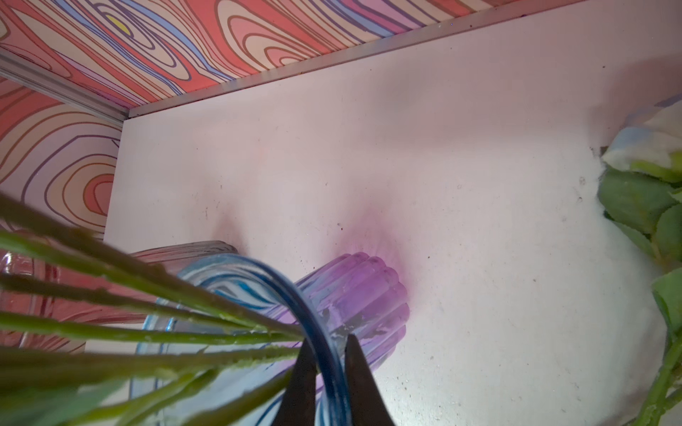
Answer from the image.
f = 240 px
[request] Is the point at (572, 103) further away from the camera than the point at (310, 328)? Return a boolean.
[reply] True
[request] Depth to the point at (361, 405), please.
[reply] Around 61 mm
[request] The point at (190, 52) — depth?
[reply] Around 404 mm
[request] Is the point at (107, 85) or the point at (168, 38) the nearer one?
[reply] The point at (168, 38)
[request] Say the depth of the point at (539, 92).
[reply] Around 247 mm
